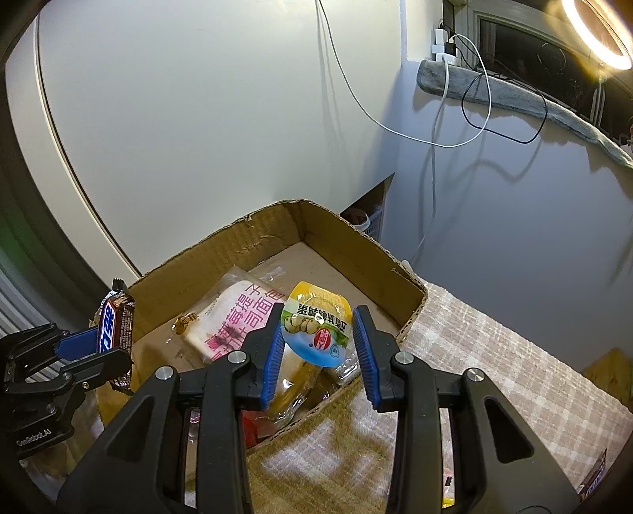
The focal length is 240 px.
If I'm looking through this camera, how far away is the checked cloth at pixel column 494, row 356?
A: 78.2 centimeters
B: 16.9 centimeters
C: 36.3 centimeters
B: 16.9 centimeters
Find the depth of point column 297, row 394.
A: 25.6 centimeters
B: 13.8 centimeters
B: 13.8 centimeters
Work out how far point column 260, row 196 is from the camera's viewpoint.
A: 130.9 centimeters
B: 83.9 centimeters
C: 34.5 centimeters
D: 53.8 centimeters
C: 34.5 centimeters
